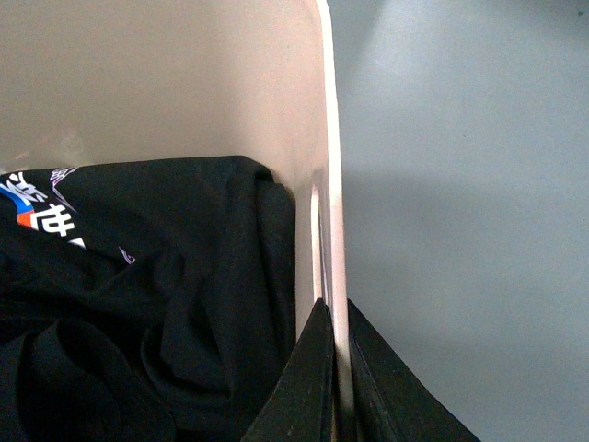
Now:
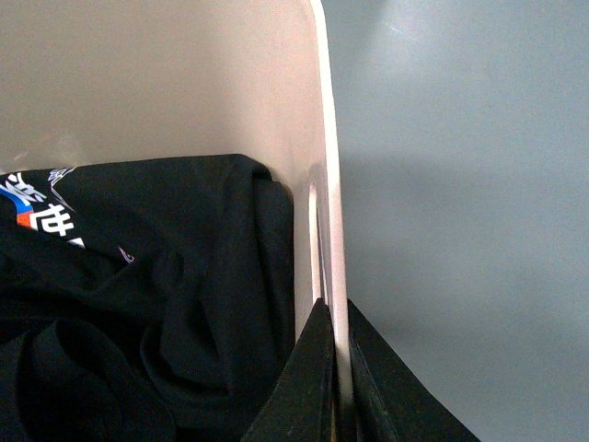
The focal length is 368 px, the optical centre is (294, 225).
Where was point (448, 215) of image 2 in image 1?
[425, 235]
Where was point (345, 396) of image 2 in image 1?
on the gripper
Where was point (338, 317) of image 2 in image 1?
on the gripper
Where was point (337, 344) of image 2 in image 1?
on the gripper
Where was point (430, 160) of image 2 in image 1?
[409, 184]
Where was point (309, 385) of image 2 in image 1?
on the gripper
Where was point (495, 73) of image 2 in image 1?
[470, 104]
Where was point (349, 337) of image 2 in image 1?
on the gripper
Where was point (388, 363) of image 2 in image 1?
on the gripper
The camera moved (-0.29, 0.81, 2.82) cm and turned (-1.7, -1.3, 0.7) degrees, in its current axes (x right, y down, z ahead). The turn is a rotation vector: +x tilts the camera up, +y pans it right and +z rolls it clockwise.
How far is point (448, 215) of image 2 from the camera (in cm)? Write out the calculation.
Same point in image 1: (425, 235)
Lens distortion: small
Corrected for the turn = (425, 235) rotated by (1.7, 1.3, -0.7) degrees = (434, 222)
Shift in x = 434 - 448 = -14 px
Pixels from centre = 434 - 294 = 140 px
Depth = (focal length * move right - pixels from centre * move ahead) / shift = (368 * (-0.29) - 140 * 2.82) / (-14) = (-106.72 - 394.8) / (-14) = -501.52 / (-14) = 35.8 cm
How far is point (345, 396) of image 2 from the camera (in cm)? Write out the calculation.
Same point in image 1: it moves with the camera, so can't triangulate
Depth ~ 7.8 cm
